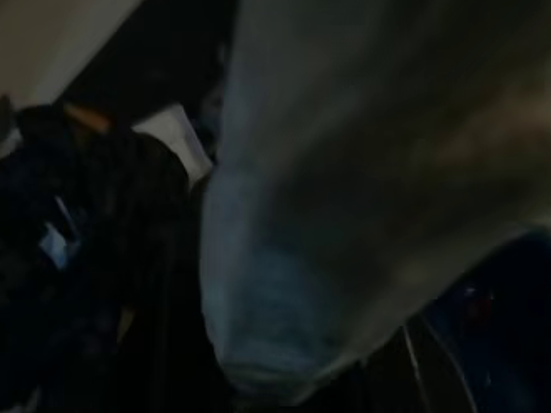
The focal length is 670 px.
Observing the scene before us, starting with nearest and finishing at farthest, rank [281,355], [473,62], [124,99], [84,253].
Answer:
[473,62], [281,355], [84,253], [124,99]

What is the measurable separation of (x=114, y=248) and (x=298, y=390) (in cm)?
44.6

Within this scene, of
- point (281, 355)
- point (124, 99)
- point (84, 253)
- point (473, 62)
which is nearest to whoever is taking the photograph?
point (473, 62)

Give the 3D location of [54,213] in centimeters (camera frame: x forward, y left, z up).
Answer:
(50.5, 17.0, -0.5)

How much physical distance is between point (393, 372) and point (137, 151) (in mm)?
462

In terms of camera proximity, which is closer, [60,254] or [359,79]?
[359,79]

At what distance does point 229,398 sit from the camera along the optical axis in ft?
0.232

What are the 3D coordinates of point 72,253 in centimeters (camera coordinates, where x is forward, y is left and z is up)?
(50.2, 15.4, -3.6)

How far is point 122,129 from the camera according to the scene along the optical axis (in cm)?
50.8

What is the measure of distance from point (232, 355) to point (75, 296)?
0.462 metres

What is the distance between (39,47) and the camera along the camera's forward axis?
0.614 m

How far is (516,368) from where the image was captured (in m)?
0.562

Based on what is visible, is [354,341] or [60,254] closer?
[354,341]

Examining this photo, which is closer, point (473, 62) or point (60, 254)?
point (473, 62)

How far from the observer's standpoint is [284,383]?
69 mm

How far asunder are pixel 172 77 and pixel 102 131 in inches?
5.46

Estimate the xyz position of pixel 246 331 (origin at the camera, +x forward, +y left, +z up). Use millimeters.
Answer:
(62, 3, -11)

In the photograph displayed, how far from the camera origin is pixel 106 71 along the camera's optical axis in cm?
61.1

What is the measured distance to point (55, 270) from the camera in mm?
515

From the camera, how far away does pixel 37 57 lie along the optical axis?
0.609 metres

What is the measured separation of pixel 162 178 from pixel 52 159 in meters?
0.087

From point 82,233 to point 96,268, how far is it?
0.028 meters

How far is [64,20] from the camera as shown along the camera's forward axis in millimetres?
629
